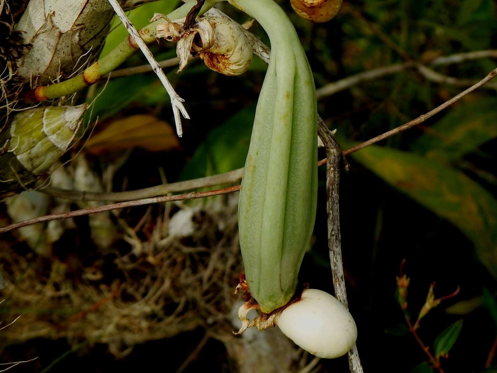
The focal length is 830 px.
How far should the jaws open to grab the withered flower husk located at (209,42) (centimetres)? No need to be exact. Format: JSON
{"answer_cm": 1}
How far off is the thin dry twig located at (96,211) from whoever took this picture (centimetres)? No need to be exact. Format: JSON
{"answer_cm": 22}
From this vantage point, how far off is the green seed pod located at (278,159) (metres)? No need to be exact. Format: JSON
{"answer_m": 0.19}
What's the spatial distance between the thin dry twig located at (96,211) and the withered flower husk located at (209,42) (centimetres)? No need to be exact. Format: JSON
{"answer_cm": 6}
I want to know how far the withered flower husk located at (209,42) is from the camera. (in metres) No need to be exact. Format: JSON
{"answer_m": 0.19}
